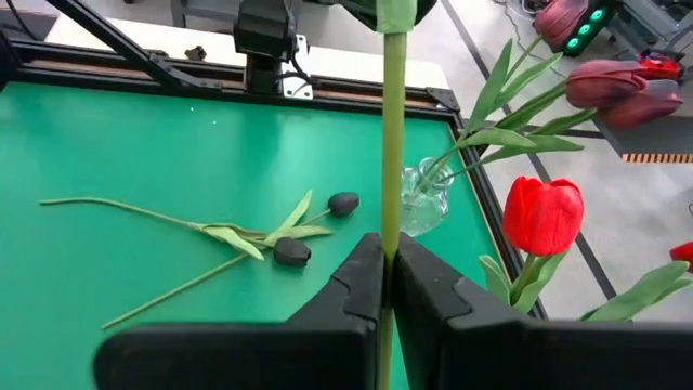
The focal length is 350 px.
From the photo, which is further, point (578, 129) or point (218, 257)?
point (578, 129)

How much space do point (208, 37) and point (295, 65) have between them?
0.676 ft

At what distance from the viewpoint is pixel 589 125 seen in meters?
2.352

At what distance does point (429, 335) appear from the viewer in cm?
6.5

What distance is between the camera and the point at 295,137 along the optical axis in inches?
23.06

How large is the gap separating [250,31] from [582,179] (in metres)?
2.127

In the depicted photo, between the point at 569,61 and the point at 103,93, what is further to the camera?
the point at 569,61

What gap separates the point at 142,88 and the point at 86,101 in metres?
0.081

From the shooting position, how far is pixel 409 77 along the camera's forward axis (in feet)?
2.422

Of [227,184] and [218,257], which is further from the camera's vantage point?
[227,184]

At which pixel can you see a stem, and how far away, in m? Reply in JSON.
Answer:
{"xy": [392, 163], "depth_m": 0.089}

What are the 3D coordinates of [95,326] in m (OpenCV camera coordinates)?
(-0.265, 0.141, 0.368)

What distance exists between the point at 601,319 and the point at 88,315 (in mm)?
482

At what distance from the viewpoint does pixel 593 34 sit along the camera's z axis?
2.756 metres

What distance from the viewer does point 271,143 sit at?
1.859ft

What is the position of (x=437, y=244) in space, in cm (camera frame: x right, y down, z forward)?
(14.0, 7.6, 52.9)

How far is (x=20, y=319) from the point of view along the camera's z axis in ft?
1.171

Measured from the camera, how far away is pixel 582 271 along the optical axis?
1606 millimetres
